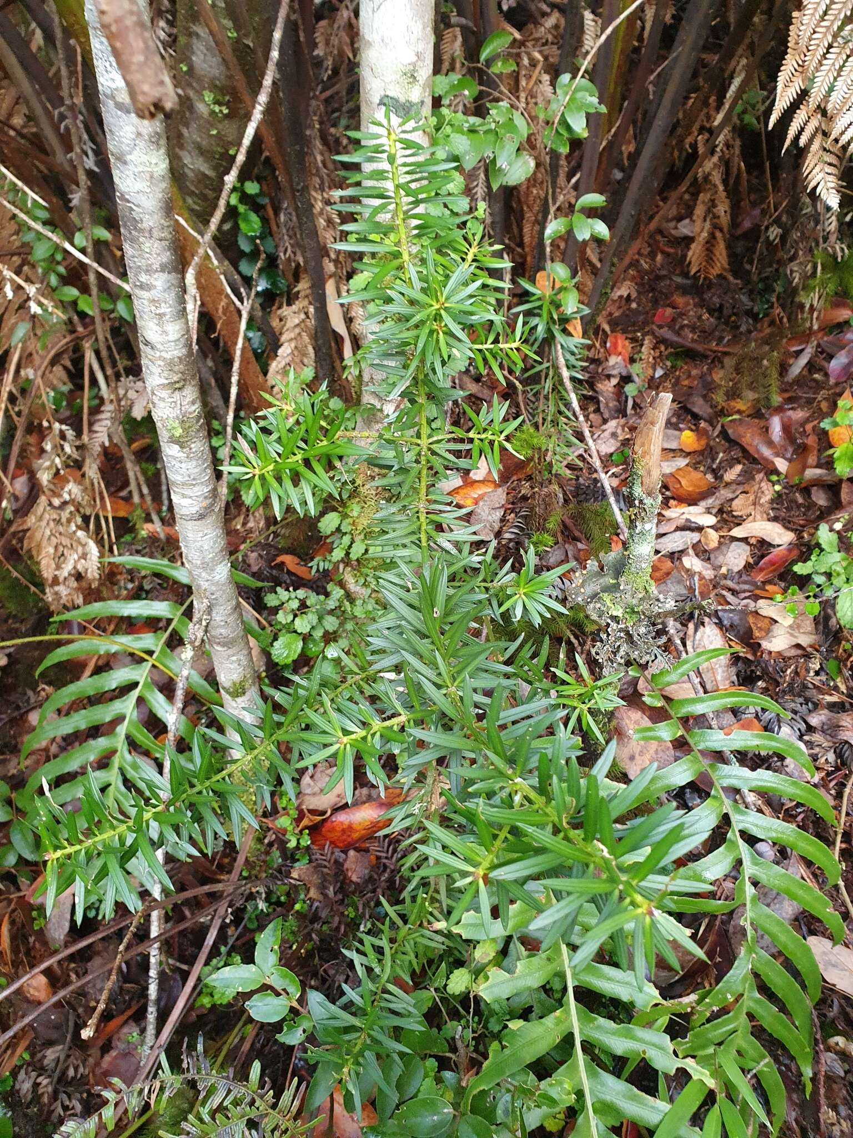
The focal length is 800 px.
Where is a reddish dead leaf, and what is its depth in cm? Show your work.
Pixel: (355, 823)
Edge pixels: (312, 844), (401, 798)
Size in the image = √((401 − 312)² + (844 − 798)²) = 100 px
Actual size ≈ 8.9 cm
Depth = focal length × actual size / size in the image = 800 × 8.9 / 100 = 71.2 cm
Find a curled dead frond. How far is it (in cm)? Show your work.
Pixel: (711, 222)
Edge pixels: (706, 276), (718, 148)
Size in the image = √((718 − 706)² + (276 − 148)²) = 129 px
Actual size ≈ 13.9 cm
Depth = focal length × actual size / size in the image = 800 × 13.9 / 129 = 86.2 cm
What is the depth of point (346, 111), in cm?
78.2
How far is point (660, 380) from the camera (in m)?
0.868
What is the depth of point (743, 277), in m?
0.891
